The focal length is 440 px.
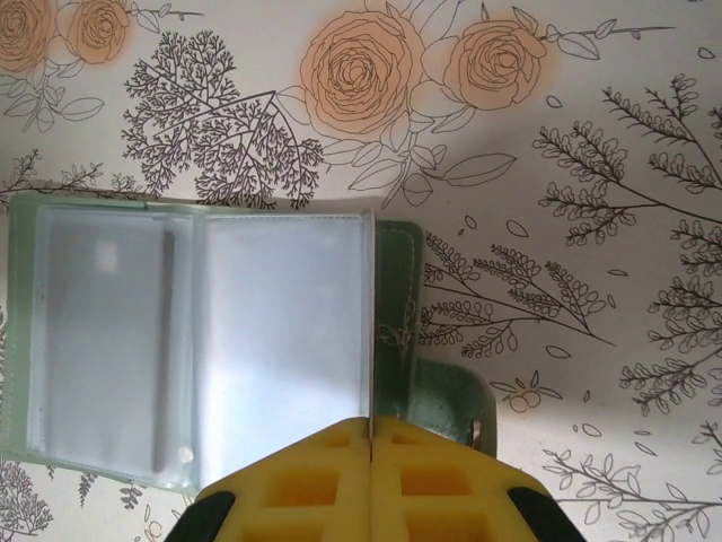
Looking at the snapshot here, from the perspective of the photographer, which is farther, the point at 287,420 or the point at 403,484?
the point at 287,420

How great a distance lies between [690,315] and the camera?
0.379 feet

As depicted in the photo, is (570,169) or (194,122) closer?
(570,169)

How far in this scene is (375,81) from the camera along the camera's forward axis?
13.7 centimetres

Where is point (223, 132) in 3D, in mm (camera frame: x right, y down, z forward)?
(-49, -48, 152)

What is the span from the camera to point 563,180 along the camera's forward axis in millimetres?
123

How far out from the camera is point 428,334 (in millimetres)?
135

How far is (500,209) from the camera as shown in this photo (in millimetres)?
128

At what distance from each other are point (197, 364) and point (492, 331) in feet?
0.33

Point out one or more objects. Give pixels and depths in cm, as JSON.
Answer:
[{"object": "open card holder", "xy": [113, 339], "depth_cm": 16.7}, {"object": "flowered table", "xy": [632, 90], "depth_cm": 11.8}]

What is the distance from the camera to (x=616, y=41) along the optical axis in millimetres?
118

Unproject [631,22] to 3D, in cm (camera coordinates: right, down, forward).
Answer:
(7.2, -6.7, 11.7)

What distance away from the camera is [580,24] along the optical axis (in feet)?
0.40

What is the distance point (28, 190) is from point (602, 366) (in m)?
0.22

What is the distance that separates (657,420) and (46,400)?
0.22 m

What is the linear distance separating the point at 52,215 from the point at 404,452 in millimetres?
172

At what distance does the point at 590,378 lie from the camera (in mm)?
122

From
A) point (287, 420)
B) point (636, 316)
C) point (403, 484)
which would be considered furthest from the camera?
point (287, 420)
